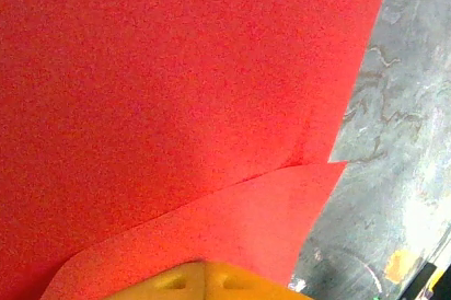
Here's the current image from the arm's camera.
- To aim at the creased red sheet located at (113, 59), where should the TCP go, across and up or down? (in millimetres) A rough figure will do.
- left 12 millimeters, then up 55 millimeters
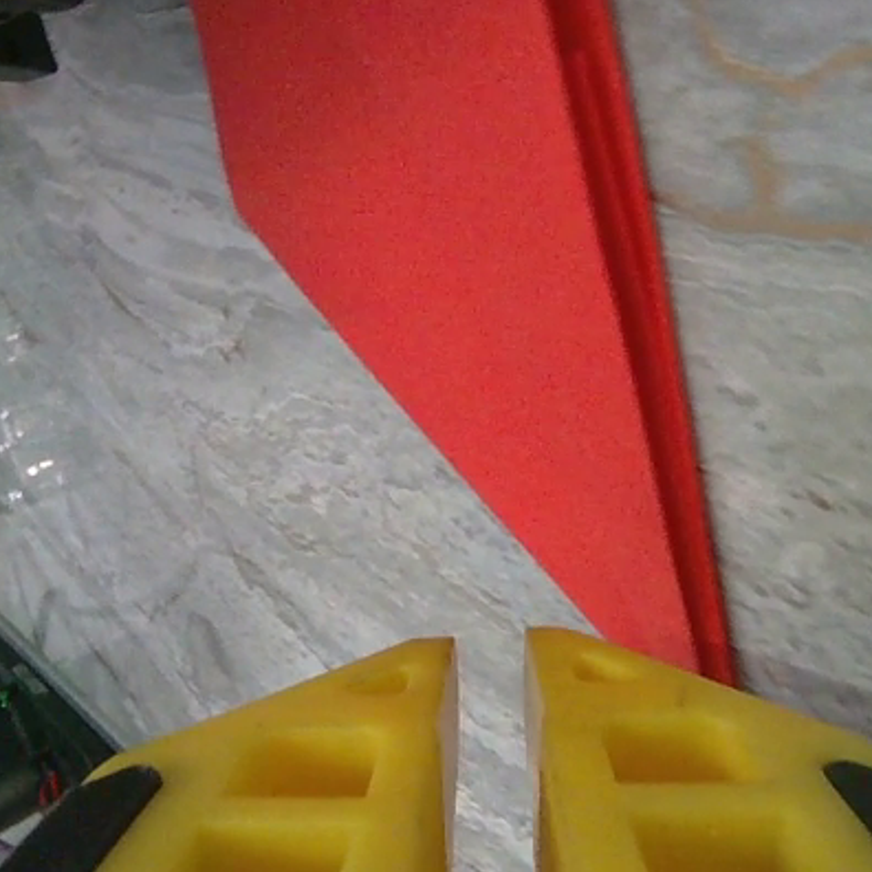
- To aim at the dart located at (437, 194), where should the TCP go, across and up or down? (in millimetres) A rough figure will do.
- left 8 millimeters, then up 39 millimeters
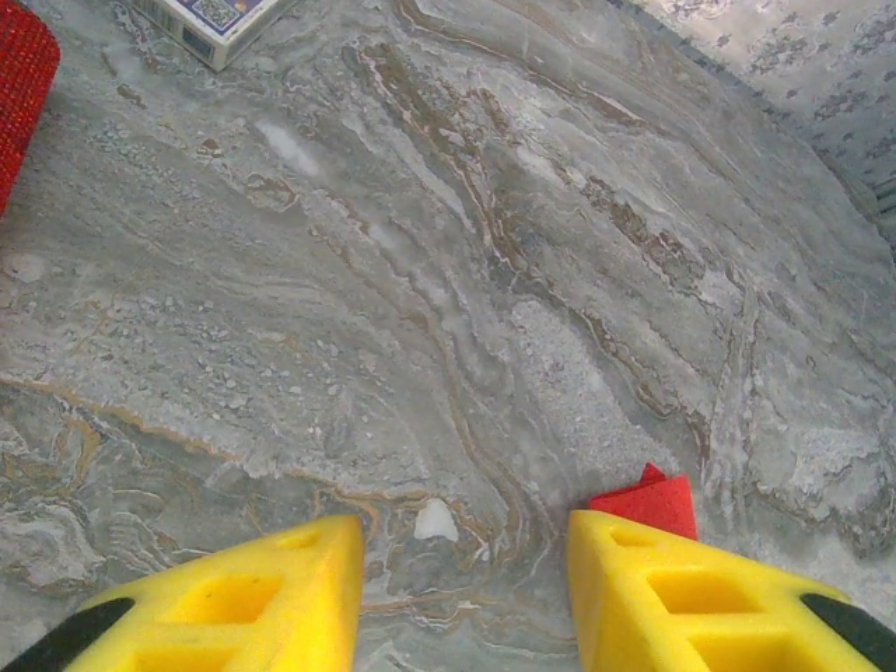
- To aim at the small printed card located at (210, 21), where should the TCP go, across and up or down? (in millimetres) A rough figure will do.
- left 106 millimeters, then up 93 millimeters
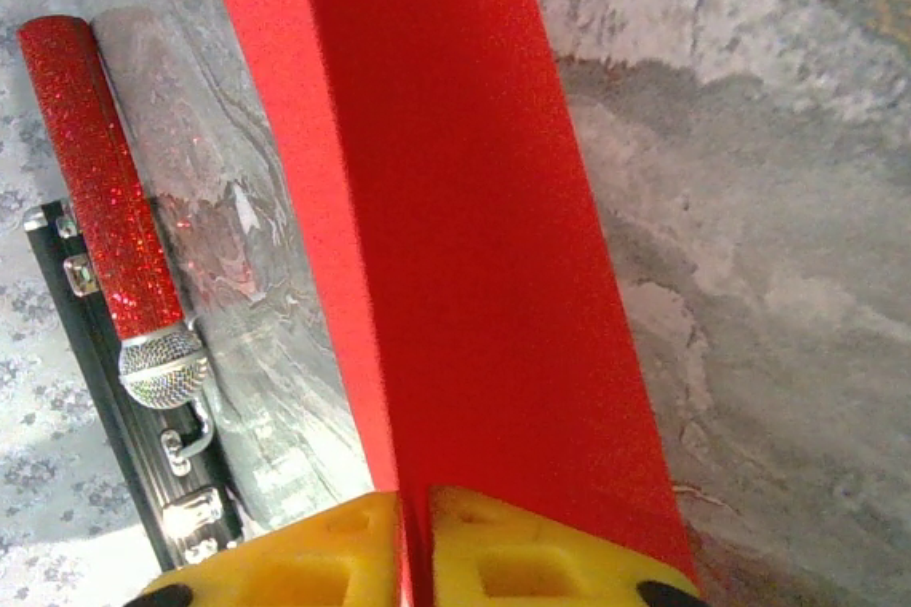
- To aim at the paper located at (470, 218), where should the TCP go, across and up or down? (in millimetres) A rough figure will do.
- right 8 millimeters, then up 42 millimeters
